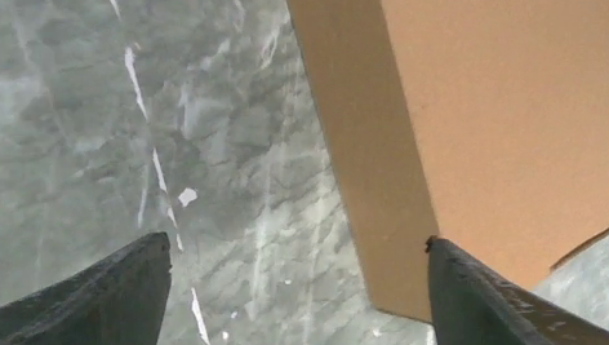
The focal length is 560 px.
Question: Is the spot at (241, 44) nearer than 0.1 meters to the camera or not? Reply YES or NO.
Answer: NO

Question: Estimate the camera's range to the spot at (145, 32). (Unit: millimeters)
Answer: 224 millimeters

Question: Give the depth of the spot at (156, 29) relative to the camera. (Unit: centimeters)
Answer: 22.7 centimeters

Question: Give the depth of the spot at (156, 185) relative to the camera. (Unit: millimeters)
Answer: 223 millimeters

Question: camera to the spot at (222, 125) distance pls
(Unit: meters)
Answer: 0.239 meters

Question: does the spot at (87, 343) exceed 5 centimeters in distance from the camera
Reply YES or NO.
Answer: YES

